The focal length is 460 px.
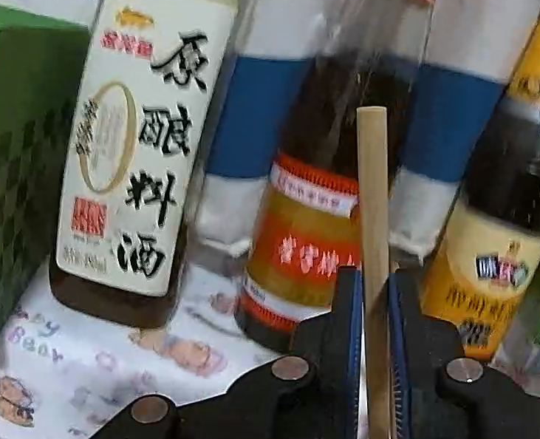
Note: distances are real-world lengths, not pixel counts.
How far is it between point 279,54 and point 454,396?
0.594 ft

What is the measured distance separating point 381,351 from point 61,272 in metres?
0.16

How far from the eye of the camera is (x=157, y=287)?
21.5cm

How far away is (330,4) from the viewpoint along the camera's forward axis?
204mm

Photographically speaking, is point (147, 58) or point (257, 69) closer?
point (147, 58)

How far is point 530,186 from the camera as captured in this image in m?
0.21

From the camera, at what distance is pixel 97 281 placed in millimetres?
210

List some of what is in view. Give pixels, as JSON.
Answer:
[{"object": "wooden chopstick", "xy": [372, 188]}]

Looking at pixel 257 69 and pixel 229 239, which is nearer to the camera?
pixel 257 69

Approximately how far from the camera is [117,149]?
0.618ft

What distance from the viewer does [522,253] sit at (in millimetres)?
217

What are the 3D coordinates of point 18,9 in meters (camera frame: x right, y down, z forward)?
(-0.163, -0.119, 0.229)

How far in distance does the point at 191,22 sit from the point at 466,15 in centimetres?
15.1

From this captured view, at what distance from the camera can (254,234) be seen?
9.54 inches

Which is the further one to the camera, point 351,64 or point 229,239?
point 229,239

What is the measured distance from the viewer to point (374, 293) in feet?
0.36

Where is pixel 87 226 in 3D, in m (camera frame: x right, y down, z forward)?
(-0.086, 0.005, 0.200)

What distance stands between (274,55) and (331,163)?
6.1 centimetres
